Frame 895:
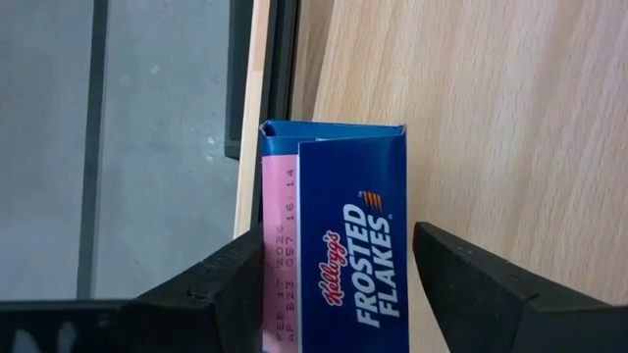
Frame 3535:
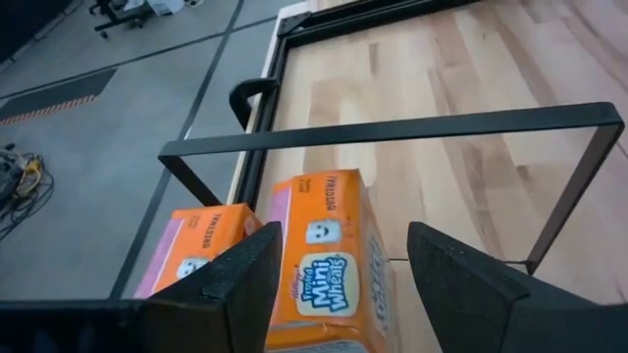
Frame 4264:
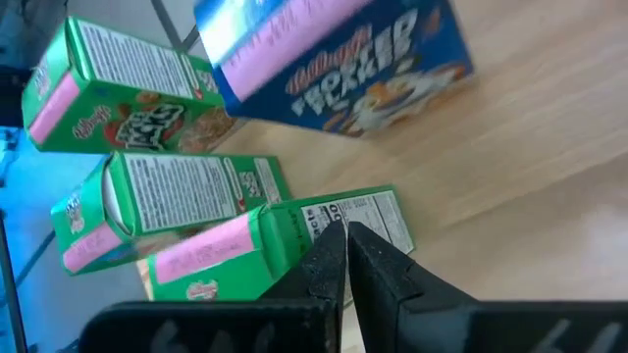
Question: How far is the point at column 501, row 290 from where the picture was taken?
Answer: The point at column 501, row 290 lies at roughly 0.21 m from the camera.

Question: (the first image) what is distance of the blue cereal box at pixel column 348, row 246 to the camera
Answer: Measured from the camera, the blue cereal box at pixel column 348, row 246 is 0.08 m away.

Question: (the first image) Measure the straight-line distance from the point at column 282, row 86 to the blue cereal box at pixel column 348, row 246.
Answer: Going straight from the point at column 282, row 86 to the blue cereal box at pixel column 348, row 246 covers 0.19 m.

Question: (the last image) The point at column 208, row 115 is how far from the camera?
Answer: Seen from the camera, the point at column 208, row 115 lies at a depth of 0.22 m.

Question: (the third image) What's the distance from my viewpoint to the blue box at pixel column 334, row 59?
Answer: The blue box at pixel column 334, row 59 appears at a camera distance of 0.10 m.

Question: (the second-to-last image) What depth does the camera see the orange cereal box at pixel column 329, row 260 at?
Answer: Looking through the camera, the orange cereal box at pixel column 329, row 260 is about 0.12 m away.

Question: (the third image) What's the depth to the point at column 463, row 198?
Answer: From where the picture was taken, the point at column 463, row 198 is about 0.18 m away.

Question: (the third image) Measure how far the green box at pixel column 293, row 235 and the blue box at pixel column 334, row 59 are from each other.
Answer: Measured in 3D, the distance from the green box at pixel column 293, row 235 to the blue box at pixel column 334, row 59 is 0.06 m.

